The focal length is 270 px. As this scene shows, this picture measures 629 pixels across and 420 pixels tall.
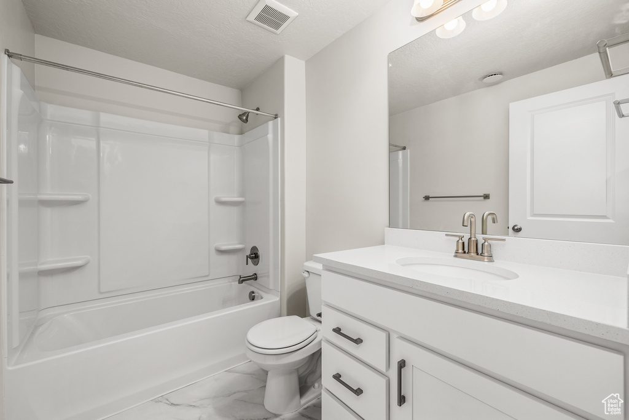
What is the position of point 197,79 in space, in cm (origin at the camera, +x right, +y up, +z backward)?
(-108, 120, -252)

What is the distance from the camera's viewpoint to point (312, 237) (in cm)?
215

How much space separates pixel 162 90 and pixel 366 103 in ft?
4.30

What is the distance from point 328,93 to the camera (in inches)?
76.9

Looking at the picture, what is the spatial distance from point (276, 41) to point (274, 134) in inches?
25.0

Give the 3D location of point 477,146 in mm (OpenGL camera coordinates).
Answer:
(725, 281, -1214)

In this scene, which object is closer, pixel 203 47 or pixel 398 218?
pixel 398 218

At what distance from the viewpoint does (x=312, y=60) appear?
6.93 ft

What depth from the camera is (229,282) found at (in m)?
2.53

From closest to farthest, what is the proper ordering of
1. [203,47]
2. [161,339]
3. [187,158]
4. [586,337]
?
[586,337], [161,339], [203,47], [187,158]

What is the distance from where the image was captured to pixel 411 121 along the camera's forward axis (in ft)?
4.81

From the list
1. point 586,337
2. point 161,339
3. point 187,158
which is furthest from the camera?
point 187,158

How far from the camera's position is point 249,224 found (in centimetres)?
253

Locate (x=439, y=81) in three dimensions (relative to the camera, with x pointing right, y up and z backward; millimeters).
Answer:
(622, 639, -1360)

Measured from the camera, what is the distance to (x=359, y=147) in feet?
5.66

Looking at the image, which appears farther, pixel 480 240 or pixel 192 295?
pixel 192 295

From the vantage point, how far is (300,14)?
165cm

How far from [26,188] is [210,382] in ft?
5.08

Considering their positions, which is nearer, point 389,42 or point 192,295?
point 389,42

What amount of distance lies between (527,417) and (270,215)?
1.85 metres

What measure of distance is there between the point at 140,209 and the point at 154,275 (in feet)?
1.79

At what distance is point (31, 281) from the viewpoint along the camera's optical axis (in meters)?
1.59

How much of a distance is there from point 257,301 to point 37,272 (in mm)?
1404
